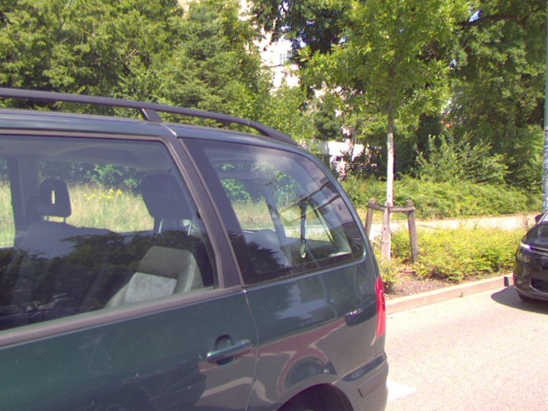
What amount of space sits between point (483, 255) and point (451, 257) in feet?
4.57

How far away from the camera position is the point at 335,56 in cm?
868

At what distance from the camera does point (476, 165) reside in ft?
83.9

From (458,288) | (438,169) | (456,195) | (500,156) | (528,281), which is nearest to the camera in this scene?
(528,281)

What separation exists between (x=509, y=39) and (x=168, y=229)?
24101mm

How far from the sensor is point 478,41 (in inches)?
941

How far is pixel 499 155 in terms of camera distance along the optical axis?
25.7m

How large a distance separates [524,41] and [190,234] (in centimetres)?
2384

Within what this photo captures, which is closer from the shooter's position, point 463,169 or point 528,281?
point 528,281

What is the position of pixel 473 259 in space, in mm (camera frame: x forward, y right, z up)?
(9656, 2996, -787)

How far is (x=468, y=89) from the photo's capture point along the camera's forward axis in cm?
4419

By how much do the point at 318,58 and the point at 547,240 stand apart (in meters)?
3.69

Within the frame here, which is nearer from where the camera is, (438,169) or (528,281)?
(528,281)

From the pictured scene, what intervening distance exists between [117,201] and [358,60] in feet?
25.0

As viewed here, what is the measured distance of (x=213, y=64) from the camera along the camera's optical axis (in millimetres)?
20232

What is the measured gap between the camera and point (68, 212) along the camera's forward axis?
2776 millimetres

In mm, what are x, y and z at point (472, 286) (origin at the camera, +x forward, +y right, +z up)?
(8974, 2757, -1095)

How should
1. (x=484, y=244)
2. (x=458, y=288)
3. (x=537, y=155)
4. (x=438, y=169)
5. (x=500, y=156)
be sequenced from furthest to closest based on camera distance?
(x=537, y=155) → (x=500, y=156) → (x=438, y=169) → (x=484, y=244) → (x=458, y=288)

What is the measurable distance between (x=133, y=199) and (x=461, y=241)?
859 cm

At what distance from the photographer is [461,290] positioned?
343 inches

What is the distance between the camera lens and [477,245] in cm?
994

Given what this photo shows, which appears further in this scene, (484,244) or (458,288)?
(484,244)

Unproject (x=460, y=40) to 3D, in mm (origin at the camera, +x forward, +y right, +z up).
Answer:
(24737, 7283, 6323)
